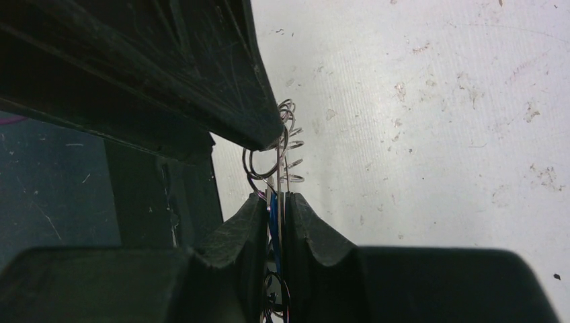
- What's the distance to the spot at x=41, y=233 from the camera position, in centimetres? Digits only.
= 37.2
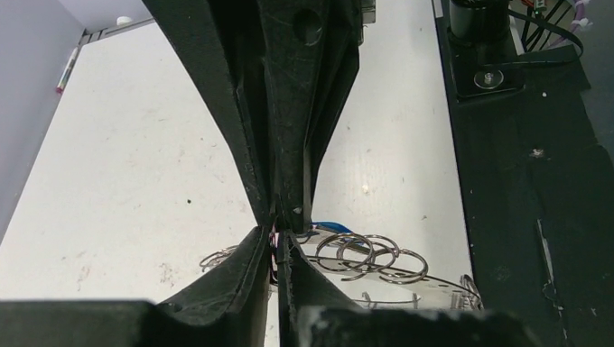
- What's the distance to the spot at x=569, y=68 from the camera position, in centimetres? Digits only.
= 43.7
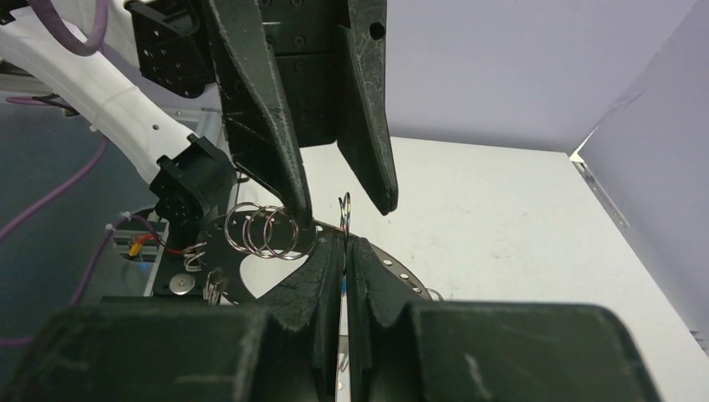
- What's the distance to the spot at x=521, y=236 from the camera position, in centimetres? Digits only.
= 62.9
